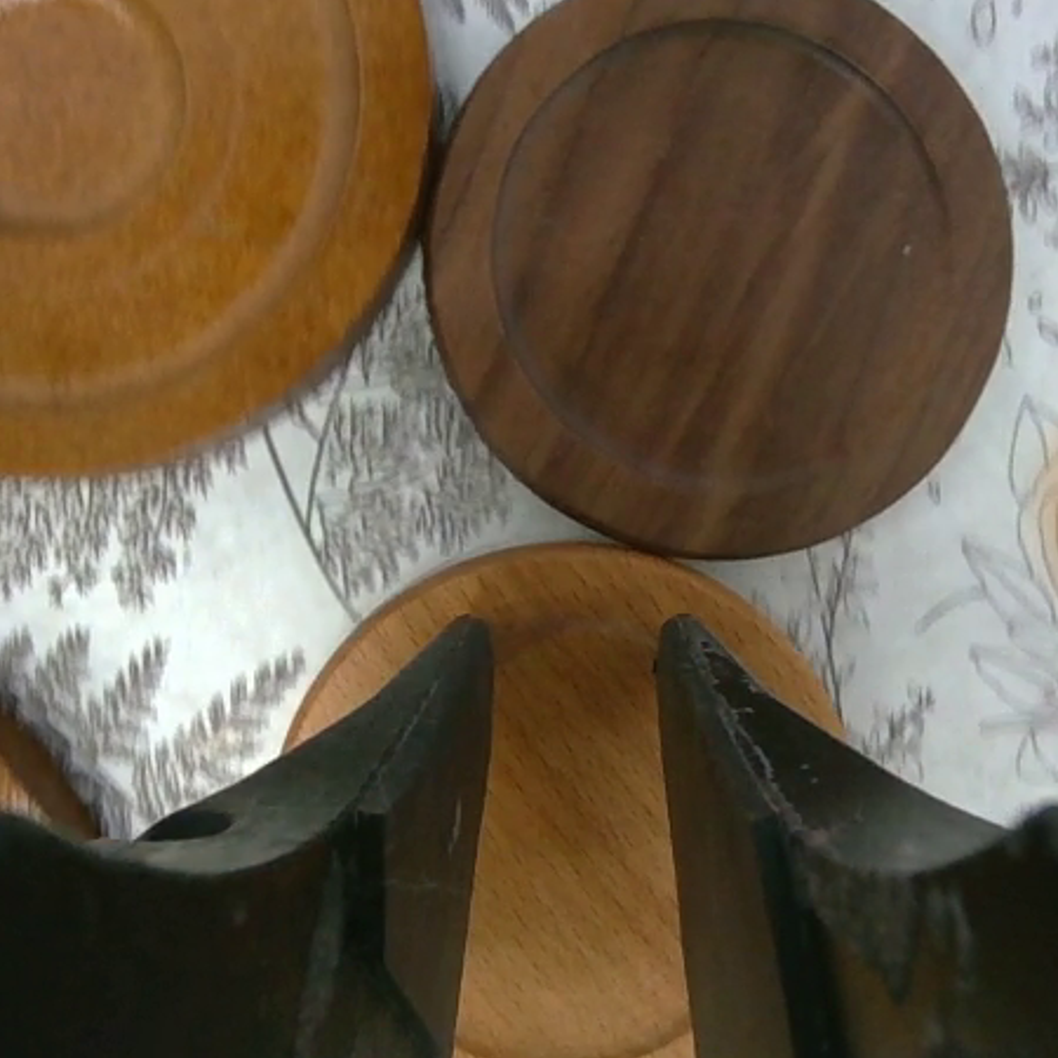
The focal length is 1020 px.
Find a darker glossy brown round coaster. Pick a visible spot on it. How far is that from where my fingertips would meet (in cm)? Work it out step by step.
Where the fingertips would meet: at (573, 637), depth ≈ 14.9 cm
Darker glossy brown round coaster: at (725, 219), depth ≈ 15.1 cm
Forward = object depth − fingertip depth = 15.1 − 14.9 = 0.2 cm
Right of the fingertips ≈ 2.3 cm
Down from the fingertips ≈ -6.2 cm
Total distance = √(forward² + right² + down²) = √(0.2² + 2.3² + (-6.2)²) = 6.6 cm
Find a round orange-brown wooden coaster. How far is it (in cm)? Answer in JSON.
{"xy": [572, 1000], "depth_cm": 15.1}
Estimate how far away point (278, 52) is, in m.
0.14
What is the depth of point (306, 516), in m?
0.16
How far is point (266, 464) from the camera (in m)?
0.15
